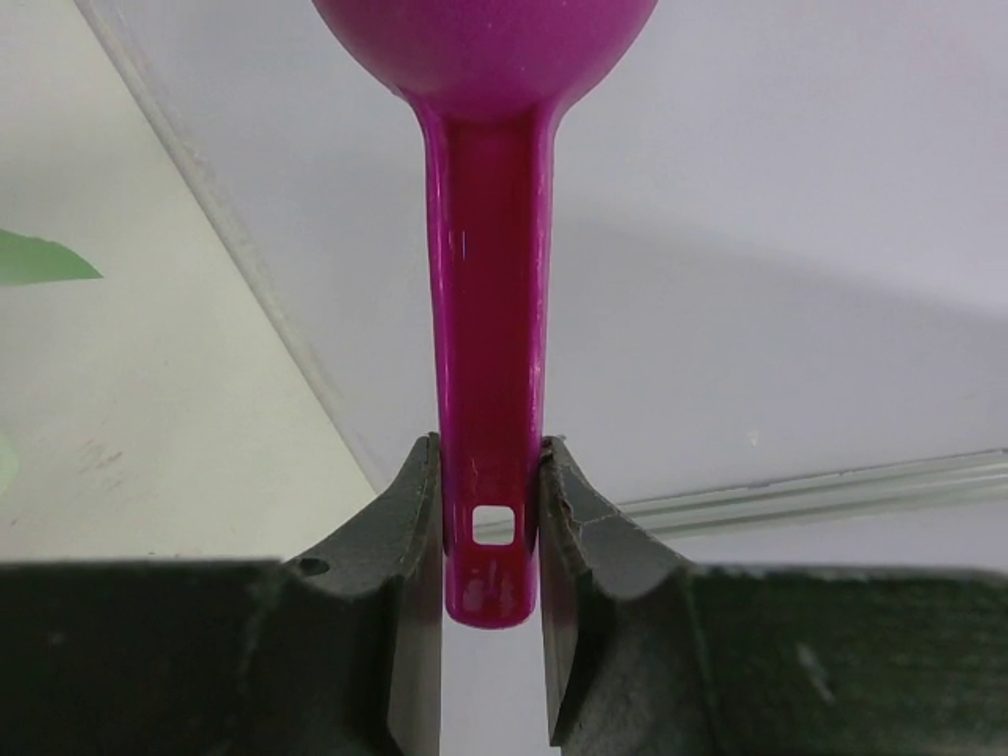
<question>How wide does the scoop handle at (489, 169) measure, in centimeters?</question>
<answer>Approximately 2.1 centimeters.</answer>
<question>How far is the magenta scoop at (489, 71) from where the picture was taken, in centimeters?</question>
<answer>Approximately 8.9 centimeters.</answer>
<question>Give the depth of the scoop handle at (489, 169) relative to the camera. [centimeters]</question>
<answer>Approximately 10.1 centimeters.</answer>
